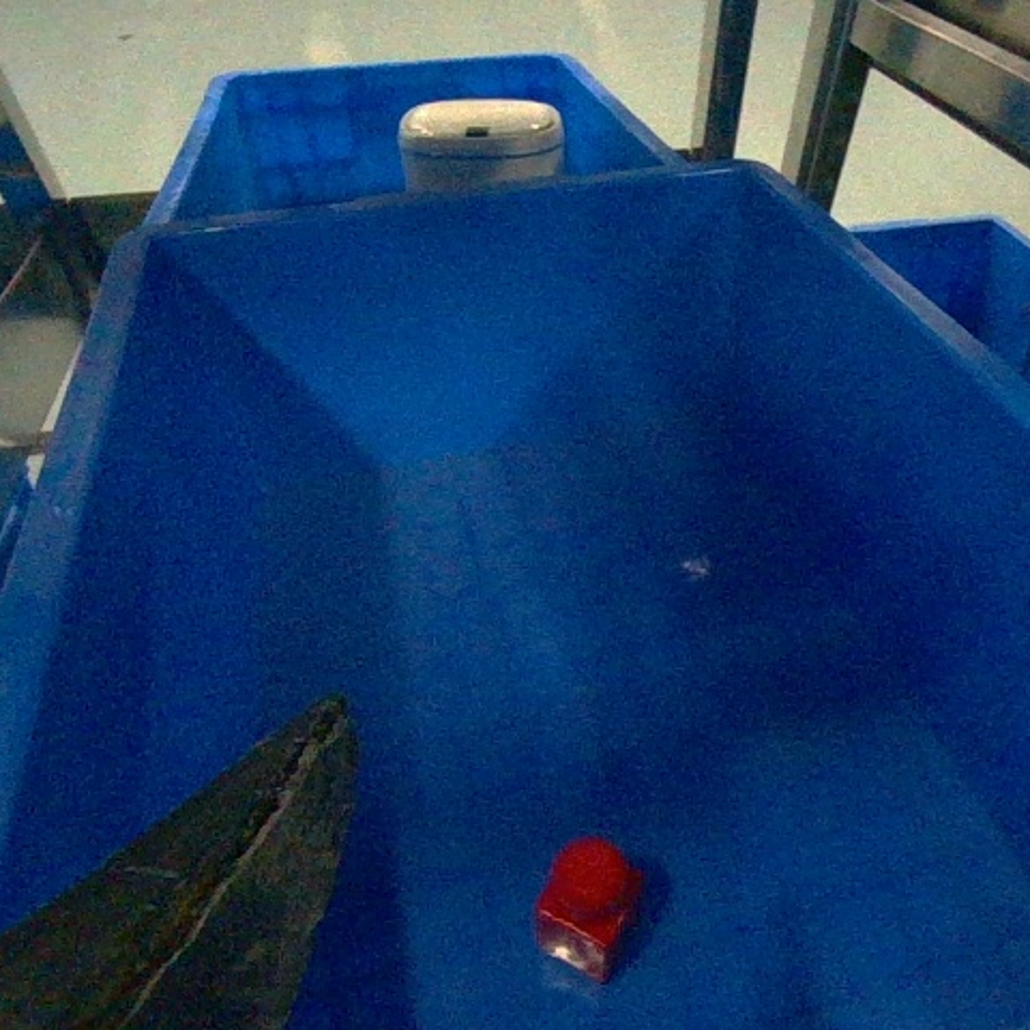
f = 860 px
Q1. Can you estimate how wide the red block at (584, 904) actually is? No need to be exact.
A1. approx. 3 cm

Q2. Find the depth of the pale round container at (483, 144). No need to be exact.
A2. approx. 68 cm

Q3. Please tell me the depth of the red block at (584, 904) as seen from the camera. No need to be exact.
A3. approx. 30 cm

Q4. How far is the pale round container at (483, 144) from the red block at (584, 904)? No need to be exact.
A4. approx. 59 cm

